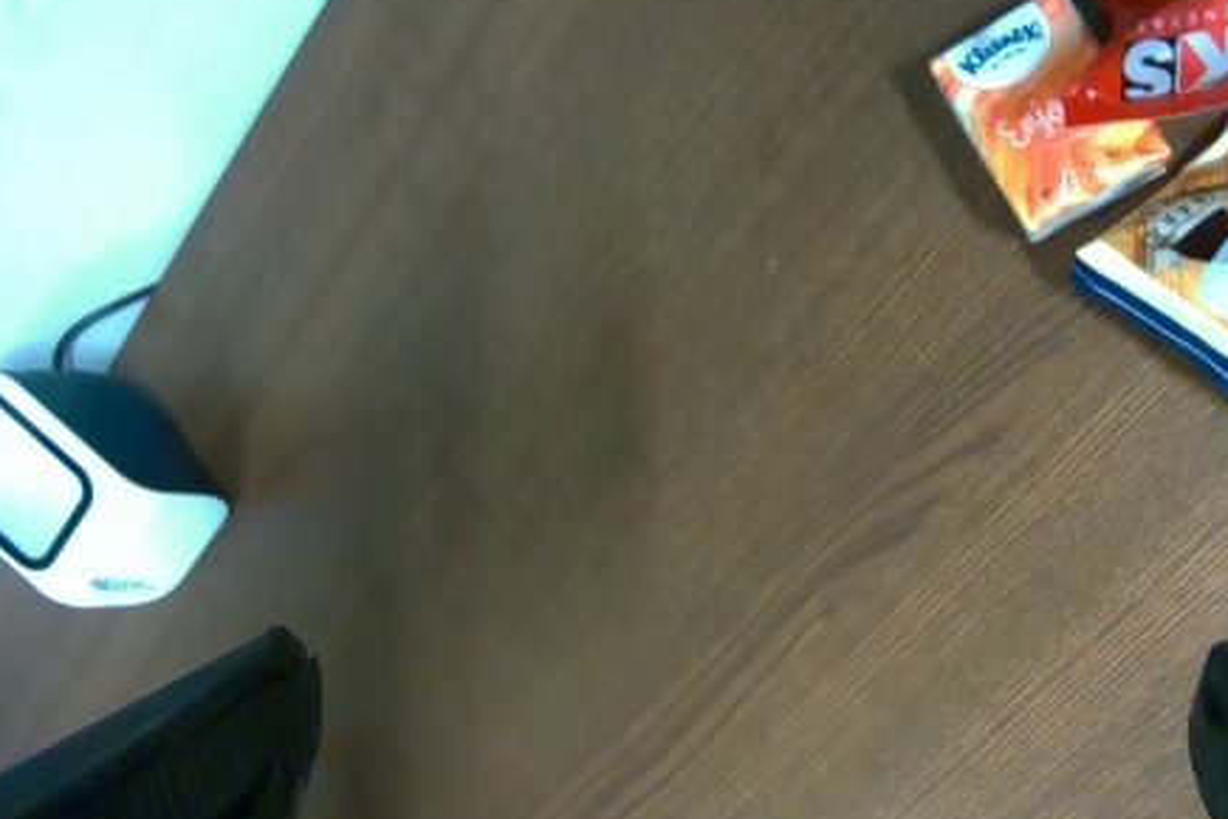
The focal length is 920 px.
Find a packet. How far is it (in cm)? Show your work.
Pixel: (1062, 168)
Edge pixels: (994, 20), (1104, 201)
Span in the image = √((1104 − 994)² + (201 − 20)²) = 212 px
Real span ≈ 7.5 cm
Distance from the camera = focal length × real span ÷ span in the image = 920 × 7.5 ÷ 212 = 32.5 cm
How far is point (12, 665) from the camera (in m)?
0.590
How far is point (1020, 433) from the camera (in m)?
0.343
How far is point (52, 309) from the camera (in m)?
0.517
